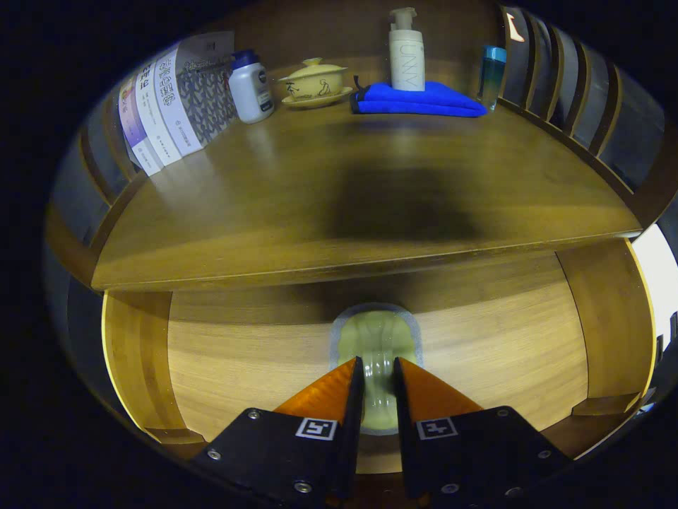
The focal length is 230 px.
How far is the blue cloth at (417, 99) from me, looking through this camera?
I'd estimate 173 mm.
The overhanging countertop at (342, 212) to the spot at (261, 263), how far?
Just about 47 mm.
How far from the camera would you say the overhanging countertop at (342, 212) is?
111 mm, roughly.
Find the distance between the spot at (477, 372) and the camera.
About 149 mm.
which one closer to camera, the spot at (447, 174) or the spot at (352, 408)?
The spot at (352, 408) is the nearer one.
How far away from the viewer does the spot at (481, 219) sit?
Approximately 97 mm.
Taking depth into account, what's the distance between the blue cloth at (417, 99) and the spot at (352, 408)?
282 mm or so.
